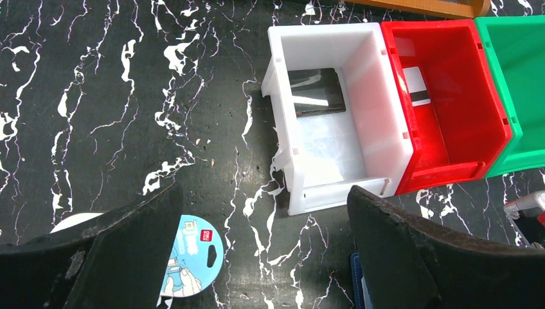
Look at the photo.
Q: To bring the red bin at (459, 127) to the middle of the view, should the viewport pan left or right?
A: Right
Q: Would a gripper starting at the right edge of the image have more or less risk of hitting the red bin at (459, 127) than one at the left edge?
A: More
